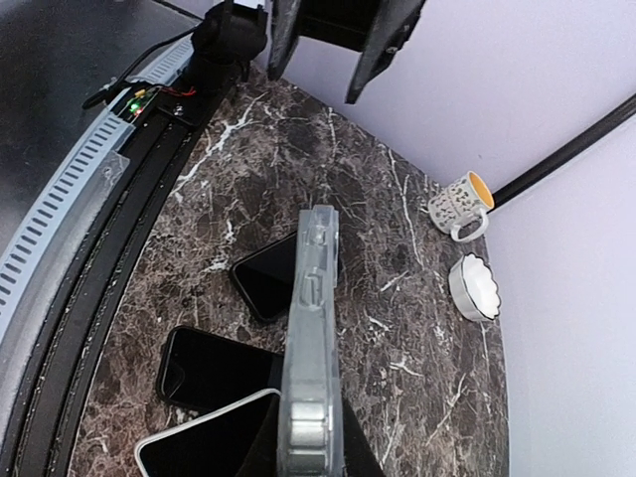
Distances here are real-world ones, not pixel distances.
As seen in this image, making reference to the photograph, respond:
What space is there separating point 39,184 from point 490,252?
94.4 centimetres

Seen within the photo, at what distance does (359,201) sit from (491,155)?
17.88 inches

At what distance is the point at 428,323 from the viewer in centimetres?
52.1

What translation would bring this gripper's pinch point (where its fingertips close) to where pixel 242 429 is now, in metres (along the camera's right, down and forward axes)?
(-0.060, 0.121, 0.179)

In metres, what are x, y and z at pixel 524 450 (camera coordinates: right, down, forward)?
(0.436, 0.427, 0.500)

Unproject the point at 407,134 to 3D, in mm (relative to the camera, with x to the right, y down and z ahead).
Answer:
(234, -247, 756)

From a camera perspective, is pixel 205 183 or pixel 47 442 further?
pixel 205 183

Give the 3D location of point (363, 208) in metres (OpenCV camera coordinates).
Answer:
(0.090, -0.051, 0.556)

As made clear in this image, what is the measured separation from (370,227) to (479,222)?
404 millimetres

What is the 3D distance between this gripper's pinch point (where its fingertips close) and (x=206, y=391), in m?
0.22

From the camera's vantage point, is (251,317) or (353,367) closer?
(251,317)

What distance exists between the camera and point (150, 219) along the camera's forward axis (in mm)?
338

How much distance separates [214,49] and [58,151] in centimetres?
22.6

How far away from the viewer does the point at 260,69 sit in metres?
0.59

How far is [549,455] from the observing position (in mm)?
450

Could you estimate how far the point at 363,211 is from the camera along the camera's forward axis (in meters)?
0.55

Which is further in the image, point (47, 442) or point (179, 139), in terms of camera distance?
point (179, 139)

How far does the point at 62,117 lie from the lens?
317 millimetres

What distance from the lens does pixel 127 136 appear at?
36.1cm

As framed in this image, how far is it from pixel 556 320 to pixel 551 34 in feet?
1.96

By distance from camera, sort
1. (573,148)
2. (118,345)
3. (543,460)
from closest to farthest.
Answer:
(118,345) → (543,460) → (573,148)

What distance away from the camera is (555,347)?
21.89 inches

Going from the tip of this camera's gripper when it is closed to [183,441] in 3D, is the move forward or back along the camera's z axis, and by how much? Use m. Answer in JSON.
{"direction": "forward", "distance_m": 0.146}

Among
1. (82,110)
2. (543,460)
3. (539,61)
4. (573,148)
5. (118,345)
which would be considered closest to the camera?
(118,345)

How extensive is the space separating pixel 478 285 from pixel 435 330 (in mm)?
184

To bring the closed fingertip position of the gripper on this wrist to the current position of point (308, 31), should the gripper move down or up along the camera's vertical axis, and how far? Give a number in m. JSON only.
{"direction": "up", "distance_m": 0.199}

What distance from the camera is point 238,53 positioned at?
38.7cm
